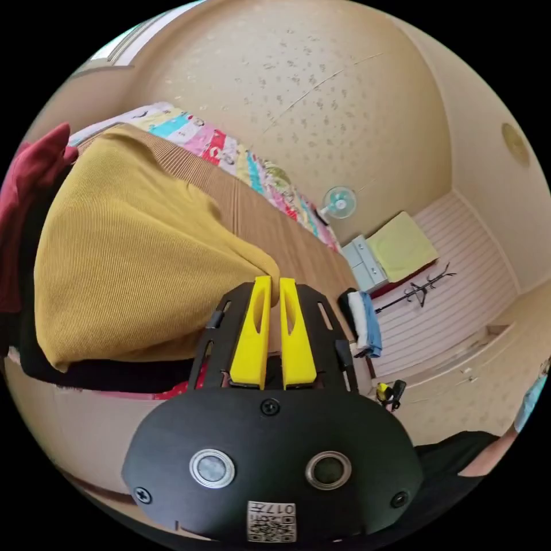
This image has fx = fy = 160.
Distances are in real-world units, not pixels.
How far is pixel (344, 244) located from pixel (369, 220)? Roughly 65 centimeters in a straight line.
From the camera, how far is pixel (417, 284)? Approximately 211 centimeters.
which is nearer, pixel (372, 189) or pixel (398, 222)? The closer one is pixel (372, 189).
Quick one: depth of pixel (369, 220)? Approximately 239 centimeters.
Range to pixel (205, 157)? The camera is 64 centimeters from pixel (205, 157).
